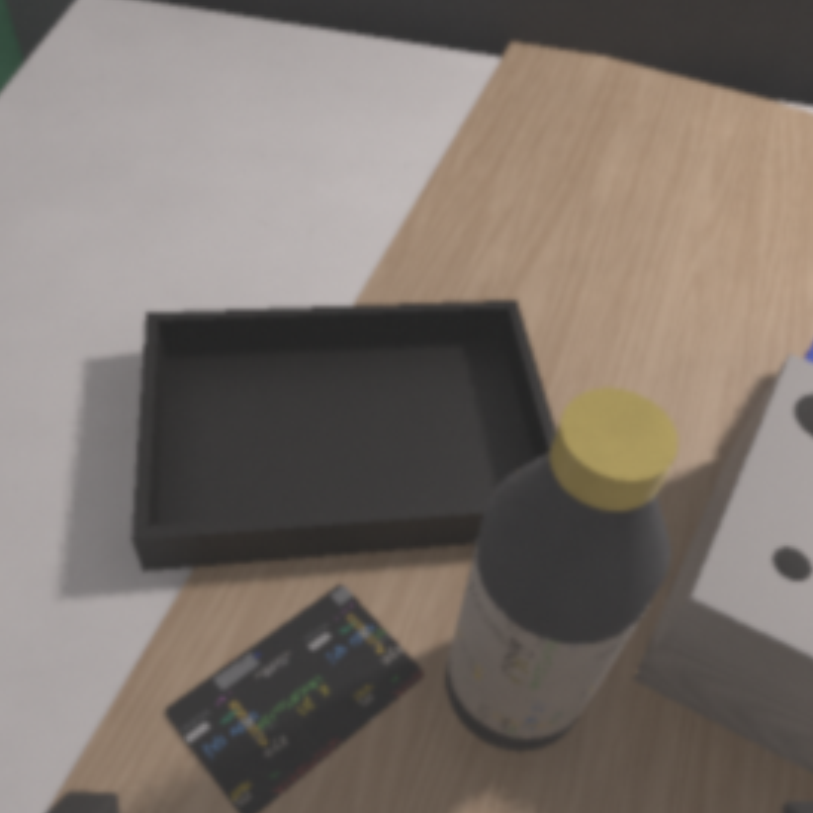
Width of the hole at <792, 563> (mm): 14 mm
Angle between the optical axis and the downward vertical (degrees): 41 degrees
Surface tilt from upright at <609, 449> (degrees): 90 degrees
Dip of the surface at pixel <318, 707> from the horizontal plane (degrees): 0 degrees
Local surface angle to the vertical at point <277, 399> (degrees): 90 degrees
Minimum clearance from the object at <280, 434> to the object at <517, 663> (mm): 37 mm
